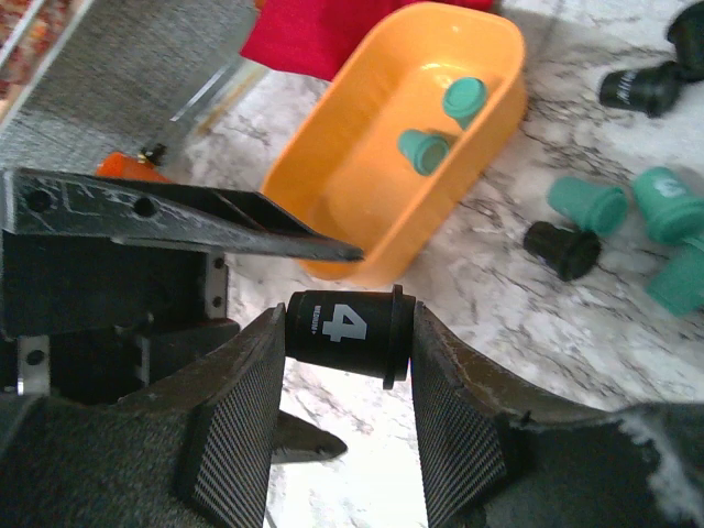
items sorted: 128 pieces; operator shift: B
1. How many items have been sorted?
128 pieces have been sorted.
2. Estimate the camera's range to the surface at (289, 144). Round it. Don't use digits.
forty-one centimetres
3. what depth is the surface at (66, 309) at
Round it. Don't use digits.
sixteen centimetres
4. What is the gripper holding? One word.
Capsule
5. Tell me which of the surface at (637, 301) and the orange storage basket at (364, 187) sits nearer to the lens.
the surface at (637, 301)
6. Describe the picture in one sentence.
A gripper holds a small black capsule marked with a 4 above a marbled surface, with an orange bin holding two green capsules and more green and black capsules lying nearby.
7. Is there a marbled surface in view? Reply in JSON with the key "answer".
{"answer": "yes"}
